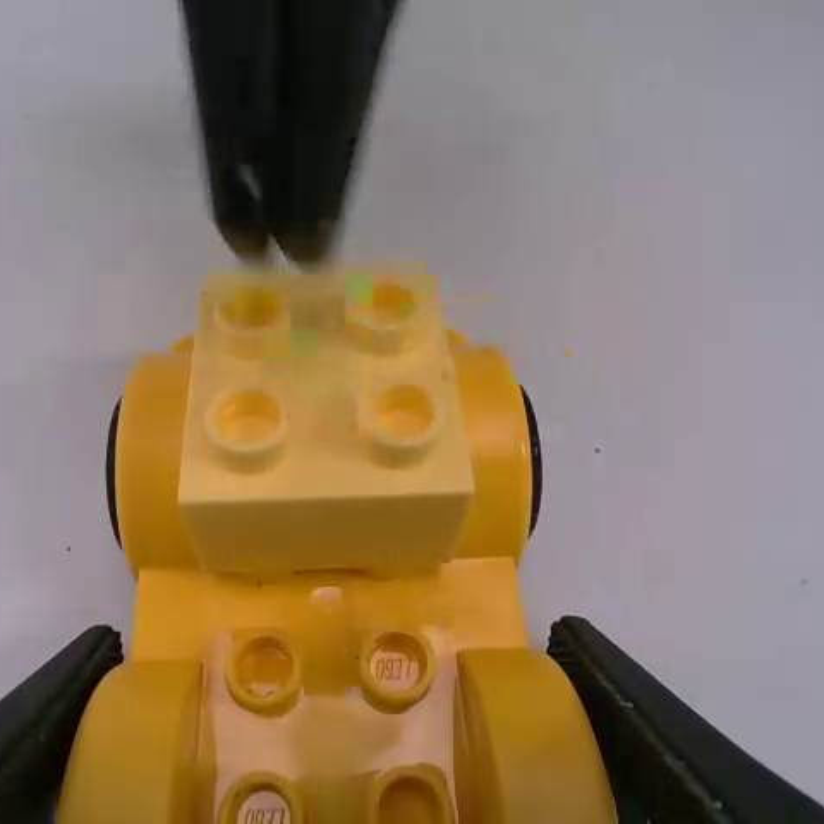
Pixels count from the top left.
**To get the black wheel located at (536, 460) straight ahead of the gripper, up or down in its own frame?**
up

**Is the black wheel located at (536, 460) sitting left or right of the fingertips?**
right

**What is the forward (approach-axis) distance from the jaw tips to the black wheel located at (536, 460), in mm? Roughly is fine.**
~14 millimeters

